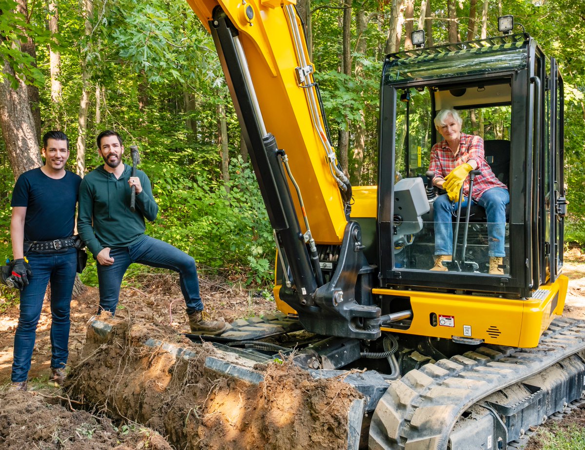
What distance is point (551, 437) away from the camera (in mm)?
3670

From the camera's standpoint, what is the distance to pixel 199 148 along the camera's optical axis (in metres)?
15.1

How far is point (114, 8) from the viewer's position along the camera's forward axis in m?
7.19

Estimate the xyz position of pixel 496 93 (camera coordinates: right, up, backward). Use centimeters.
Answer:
(167, 108, -430)

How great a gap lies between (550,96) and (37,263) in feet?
13.4

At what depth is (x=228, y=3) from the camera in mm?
2932

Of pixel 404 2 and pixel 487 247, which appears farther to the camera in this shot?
pixel 404 2

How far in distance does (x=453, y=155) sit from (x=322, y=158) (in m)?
1.07

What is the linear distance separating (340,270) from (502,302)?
106cm

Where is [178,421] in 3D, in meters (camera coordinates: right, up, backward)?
(-0.68, -1.18, -3.14)

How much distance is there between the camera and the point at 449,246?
11.7 ft

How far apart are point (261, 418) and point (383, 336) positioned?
146 cm

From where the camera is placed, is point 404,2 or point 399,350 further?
point 404,2

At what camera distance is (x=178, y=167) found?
974 centimetres

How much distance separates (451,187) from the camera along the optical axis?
360 cm

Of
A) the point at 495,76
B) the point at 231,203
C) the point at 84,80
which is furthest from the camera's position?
the point at 84,80

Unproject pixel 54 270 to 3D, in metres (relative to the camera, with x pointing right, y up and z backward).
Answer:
(-1.88, -0.36, -4.15)

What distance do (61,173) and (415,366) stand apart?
3150 millimetres

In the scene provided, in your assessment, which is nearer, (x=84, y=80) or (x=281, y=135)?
(x=281, y=135)

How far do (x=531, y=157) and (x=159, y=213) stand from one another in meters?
6.80

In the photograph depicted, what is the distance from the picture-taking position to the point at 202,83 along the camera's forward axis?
348 inches

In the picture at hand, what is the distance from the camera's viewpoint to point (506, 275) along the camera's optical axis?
338 centimetres

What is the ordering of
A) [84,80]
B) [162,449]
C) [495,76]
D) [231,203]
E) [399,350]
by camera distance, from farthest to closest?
[84,80], [231,203], [399,350], [495,76], [162,449]
